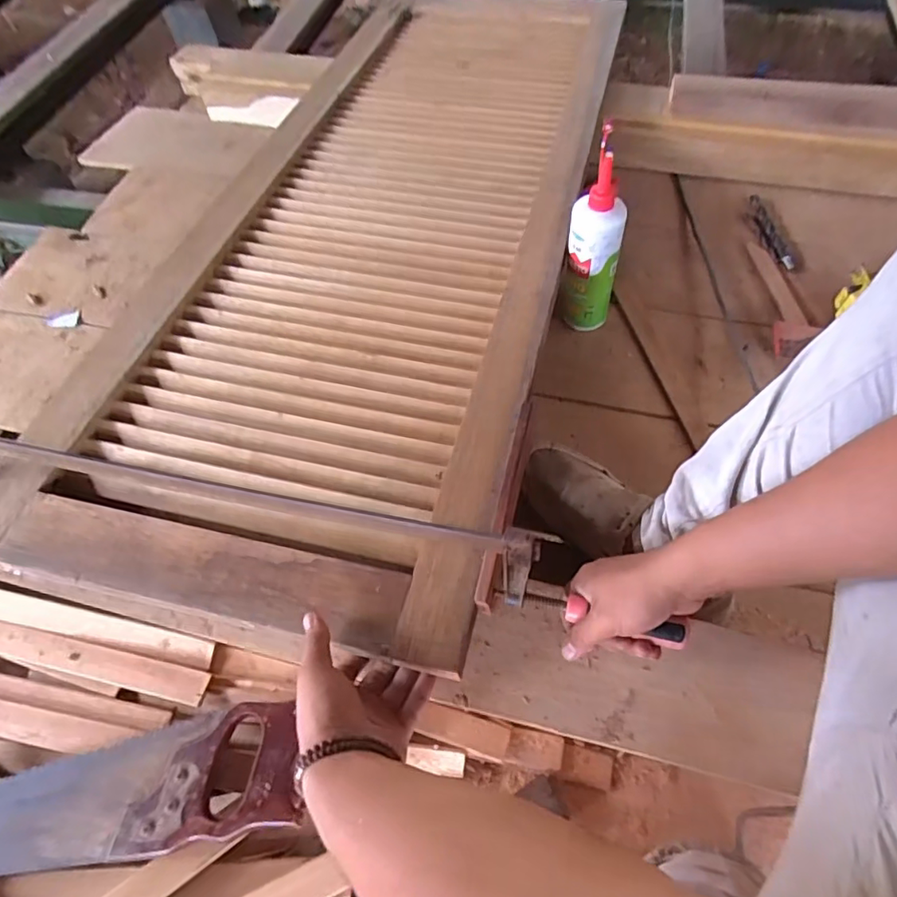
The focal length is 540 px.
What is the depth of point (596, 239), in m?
0.699
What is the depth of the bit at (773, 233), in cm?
90.5
